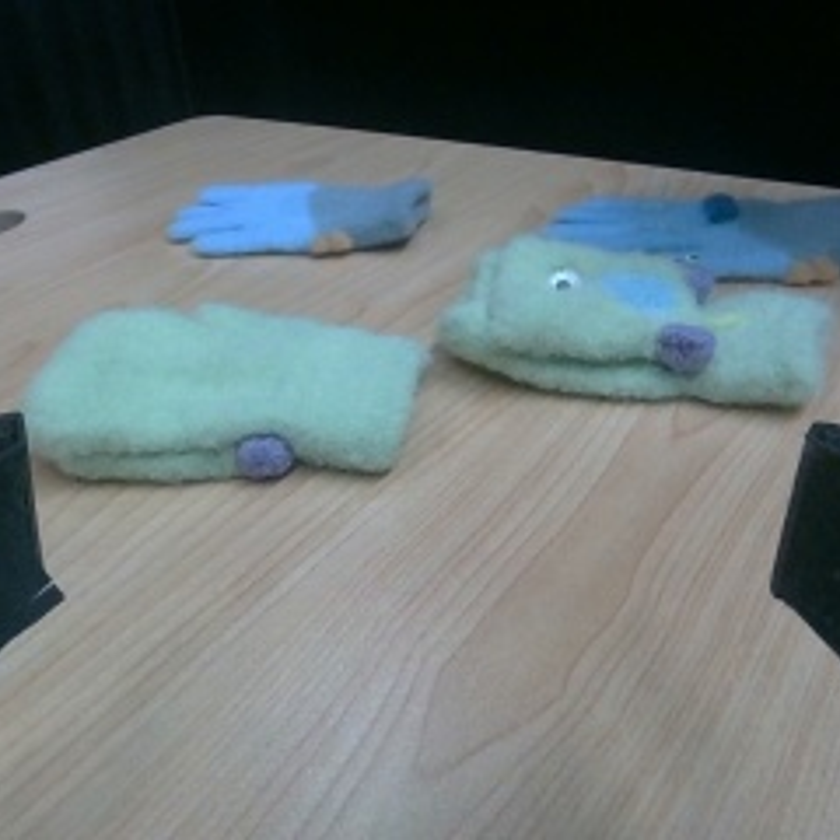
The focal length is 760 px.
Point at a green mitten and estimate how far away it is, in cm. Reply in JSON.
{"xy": [218, 393], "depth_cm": 21.3}
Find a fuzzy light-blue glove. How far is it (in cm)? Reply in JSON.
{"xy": [281, 218], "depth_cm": 36.9}
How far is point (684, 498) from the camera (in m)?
0.194
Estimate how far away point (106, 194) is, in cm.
46.5
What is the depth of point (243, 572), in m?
0.185
